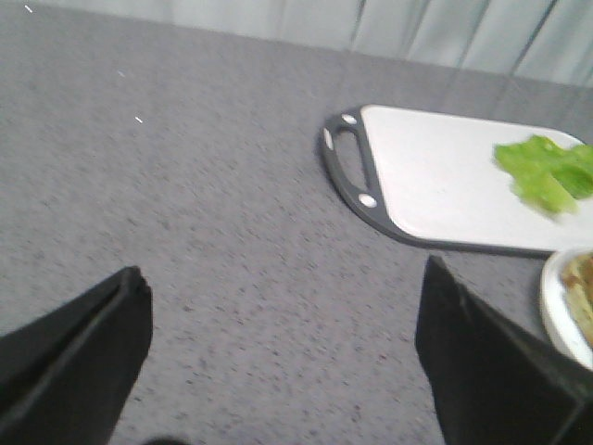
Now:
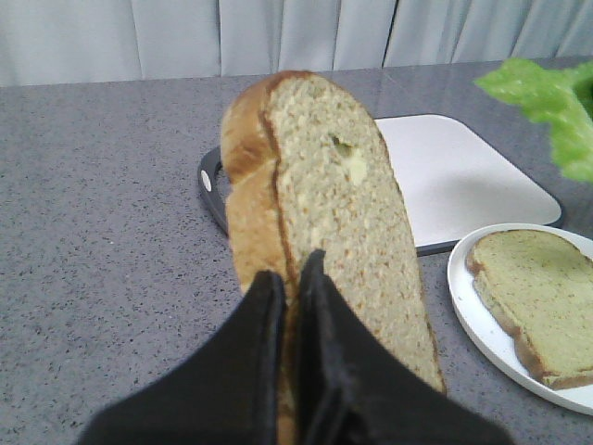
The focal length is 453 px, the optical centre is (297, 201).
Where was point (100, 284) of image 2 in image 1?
[221, 203]
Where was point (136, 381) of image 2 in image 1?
[243, 289]
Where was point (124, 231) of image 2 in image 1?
[246, 165]
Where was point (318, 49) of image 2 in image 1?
[451, 44]
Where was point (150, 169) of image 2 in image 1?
[275, 119]
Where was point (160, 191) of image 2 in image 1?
[282, 140]
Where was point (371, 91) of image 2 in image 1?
[496, 95]
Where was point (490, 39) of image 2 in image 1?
out of view
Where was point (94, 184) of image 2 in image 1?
[225, 120]
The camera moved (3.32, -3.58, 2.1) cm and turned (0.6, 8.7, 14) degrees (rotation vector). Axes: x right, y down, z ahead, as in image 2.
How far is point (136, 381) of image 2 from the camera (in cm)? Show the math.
Match in image 1: (243, 289)
Lens distortion: small
With the camera's turn undone = (243, 289) rotated by (-0.6, -8.7, -14) degrees = (196, 316)
Shift in y = 316 - 381 = -65 px
Pixels from centre = 316 - 201 = 115 px
Depth = (focal length * move down - pixels from centre * move ahead) / shift = (453 * (-3.58) - 115 * 2.1) / (-65) = (-1621.74 - 241.5) / (-65) = -1863.24 / (-65) = 28.7 cm
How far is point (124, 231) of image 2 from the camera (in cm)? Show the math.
Match in image 1: (246, 165)
Lens distortion: small
With the camera's turn undone = (246, 165) rotated by (-0.6, -8.7, -14) degrees = (168, 191)
Shift in x = 168 - 124 = 44 px
Pixels from centre = 168 - 297 = -129 px
Depth = (focal length * move right - pixels from centre * move ahead) / shift = (453 * 3.32 - (-129) * 2.1) / 44 = (1503.96 - (-270.9)) / 44 = 1774.86 / 44 = 40.3 cm
